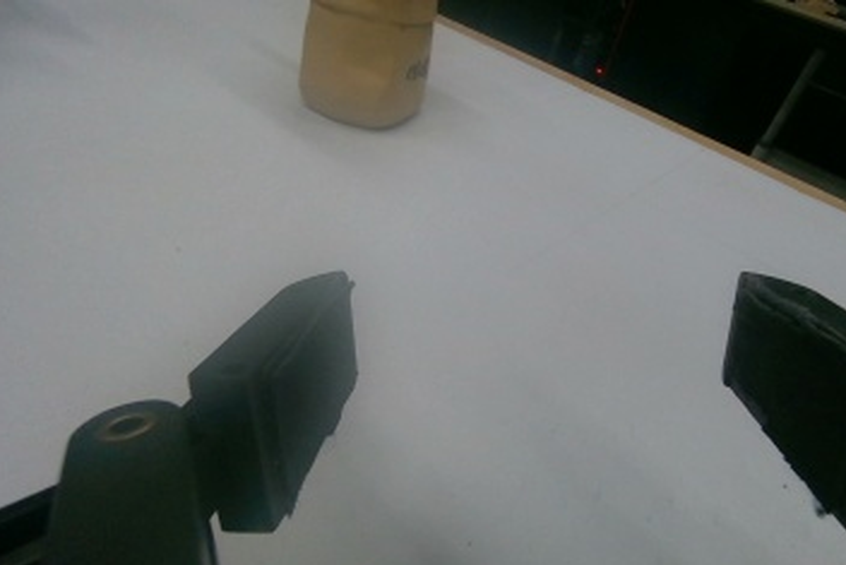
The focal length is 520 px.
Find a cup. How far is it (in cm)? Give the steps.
Pixel: (366, 61)
Edge pixels: (304, 54), (426, 67)
Size in the image = sqrt((426 - 304)**2 + (67 - 54)**2) = 123 px
True size ~ 6.8 cm
Distance from the camera = focal length * true size / size in the image = 520 * 6.8 / 123 = 28.7 cm
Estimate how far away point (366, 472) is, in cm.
14.1
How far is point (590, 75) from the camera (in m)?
1.972
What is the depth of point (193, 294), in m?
0.175
